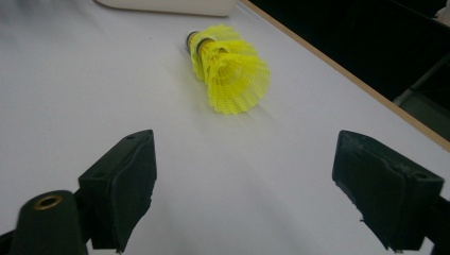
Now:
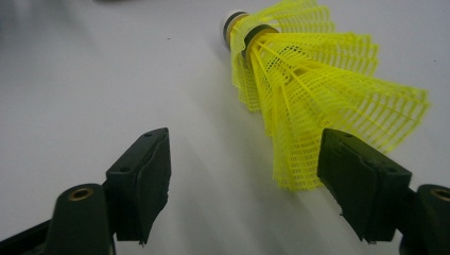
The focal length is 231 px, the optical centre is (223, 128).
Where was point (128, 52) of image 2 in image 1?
[125, 40]
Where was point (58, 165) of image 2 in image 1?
[85, 83]
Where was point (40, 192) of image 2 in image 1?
[76, 93]
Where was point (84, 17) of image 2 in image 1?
[92, 14]
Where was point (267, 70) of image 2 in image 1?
[210, 54]
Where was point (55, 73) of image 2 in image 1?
[76, 40]
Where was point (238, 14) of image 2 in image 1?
[194, 32]
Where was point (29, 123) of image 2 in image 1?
[62, 61]
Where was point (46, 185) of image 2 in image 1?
[79, 90]
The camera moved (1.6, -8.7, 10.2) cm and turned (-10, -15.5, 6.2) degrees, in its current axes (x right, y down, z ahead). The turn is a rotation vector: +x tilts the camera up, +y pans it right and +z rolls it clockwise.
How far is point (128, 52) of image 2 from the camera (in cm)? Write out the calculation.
In image 1: (125, 40)
Lens distortion: small
With the camera's turn undone = (125, 40) rotated by (10, 15.5, -6.2) degrees = (177, 8)
Shift in x = 177 - 128 = 49 px
Pixels from centre = 177 - 223 = -46 px
Depth = (focal length * move right - pixels from centre * move ahead) / shift = (231 * 1.6 - (-46) * 10.2) / 49 = (369.6 - (-469.2)) / 49 = 838.8 / 49 = 17.1 cm
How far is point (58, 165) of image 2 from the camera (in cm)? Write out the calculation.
In image 1: (85, 83)
Lens distortion: small
With the camera's turn undone = (85, 83) rotated by (10, 15.5, -6.2) degrees = (150, 58)
Shift in y = 58 - 165 = -107 px
Pixels from centre = 58 - 128 = -70 px
Depth = (focal length * move down - pixels from centre * move ahead) / shift = (231 * (-8.7) - (-70) * 10.2) / (-107) = (-2009.7 - (-714)) / (-107) = -1295.7 / (-107) = 12.1 cm
